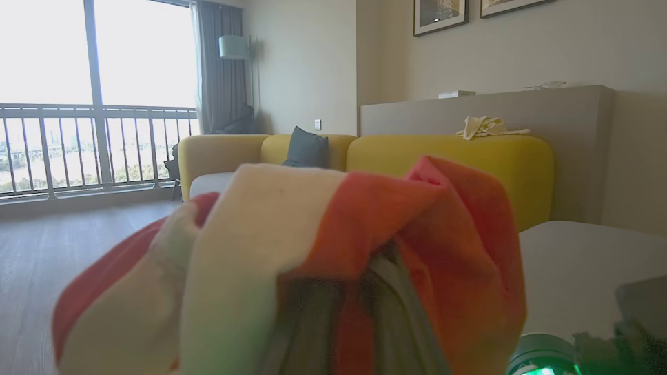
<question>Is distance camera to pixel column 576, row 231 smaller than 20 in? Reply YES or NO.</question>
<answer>NO.</answer>
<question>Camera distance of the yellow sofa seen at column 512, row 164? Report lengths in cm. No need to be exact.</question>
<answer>123 cm.</answer>
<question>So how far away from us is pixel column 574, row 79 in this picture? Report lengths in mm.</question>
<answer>1466 mm.</answer>
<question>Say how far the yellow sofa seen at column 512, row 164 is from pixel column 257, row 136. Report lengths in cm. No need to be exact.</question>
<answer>204 cm.</answer>
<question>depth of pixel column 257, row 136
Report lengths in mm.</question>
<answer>2778 mm.</answer>
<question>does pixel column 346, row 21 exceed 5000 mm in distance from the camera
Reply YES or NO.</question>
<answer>NO.</answer>
